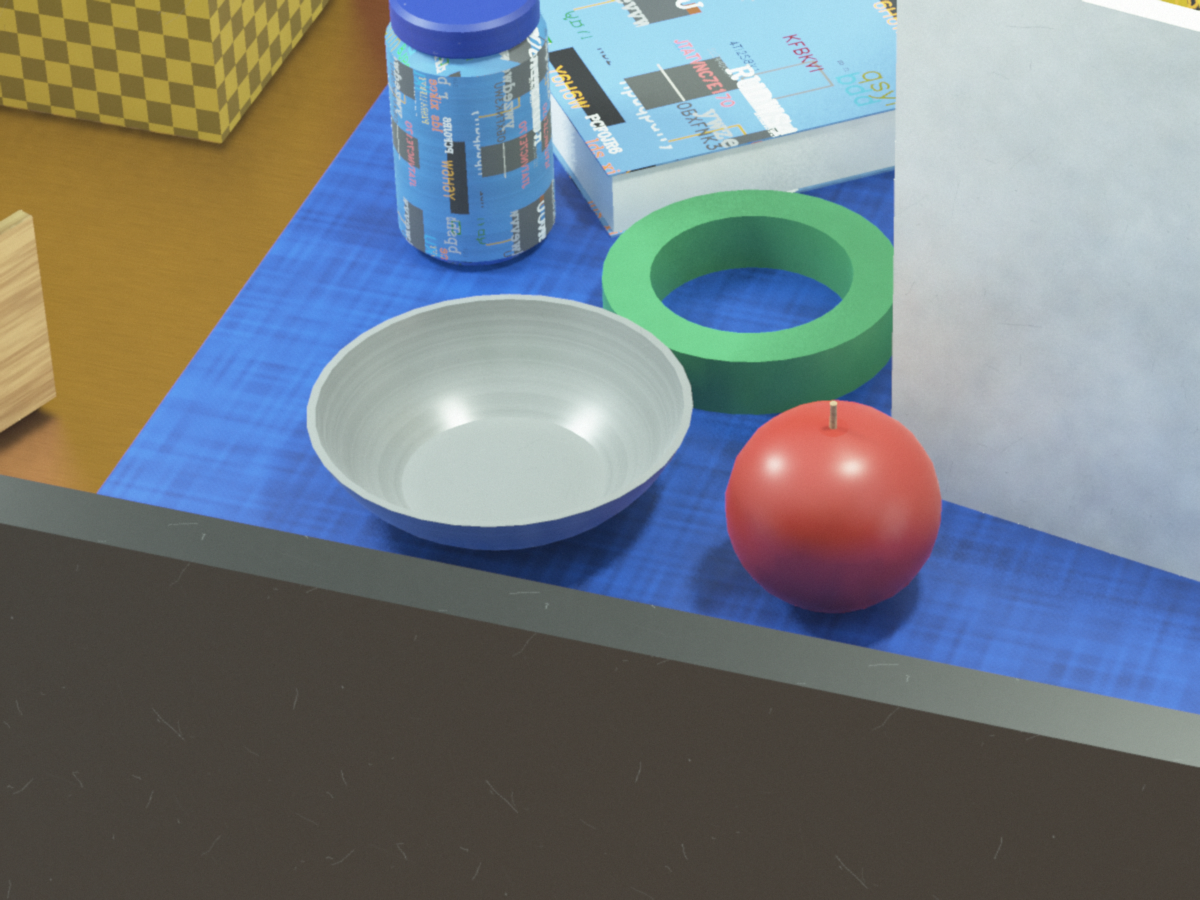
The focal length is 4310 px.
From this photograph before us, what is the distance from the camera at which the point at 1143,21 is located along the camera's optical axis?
54.06 inches

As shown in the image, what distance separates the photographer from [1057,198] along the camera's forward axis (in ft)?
4.69

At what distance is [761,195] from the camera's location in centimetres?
164.7

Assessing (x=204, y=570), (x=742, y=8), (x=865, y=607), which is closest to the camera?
(x=204, y=570)

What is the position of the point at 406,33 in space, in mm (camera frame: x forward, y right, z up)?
(1601, -72, 155)

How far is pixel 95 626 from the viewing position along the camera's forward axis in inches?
47.55

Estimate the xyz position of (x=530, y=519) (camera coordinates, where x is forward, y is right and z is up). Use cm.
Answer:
(147.3, -2.4, -2.4)

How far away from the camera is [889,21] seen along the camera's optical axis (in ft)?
5.69

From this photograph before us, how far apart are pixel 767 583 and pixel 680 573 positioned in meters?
0.05

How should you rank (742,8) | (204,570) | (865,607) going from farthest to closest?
(742,8)
(865,607)
(204,570)

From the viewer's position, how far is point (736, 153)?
1670mm

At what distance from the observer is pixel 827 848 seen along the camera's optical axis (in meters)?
1.16

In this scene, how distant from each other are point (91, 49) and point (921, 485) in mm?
1951

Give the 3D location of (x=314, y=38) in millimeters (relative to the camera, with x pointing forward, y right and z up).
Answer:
(3449, -228, 329)

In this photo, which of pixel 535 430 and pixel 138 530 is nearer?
pixel 138 530

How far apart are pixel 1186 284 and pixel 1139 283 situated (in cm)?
1.7

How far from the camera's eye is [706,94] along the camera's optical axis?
1.70 meters

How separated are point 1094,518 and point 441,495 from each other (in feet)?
0.76

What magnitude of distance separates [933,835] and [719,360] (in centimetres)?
44.1

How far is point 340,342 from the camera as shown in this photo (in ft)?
5.32

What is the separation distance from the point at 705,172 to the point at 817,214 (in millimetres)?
57

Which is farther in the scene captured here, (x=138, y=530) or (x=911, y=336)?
(x=911, y=336)
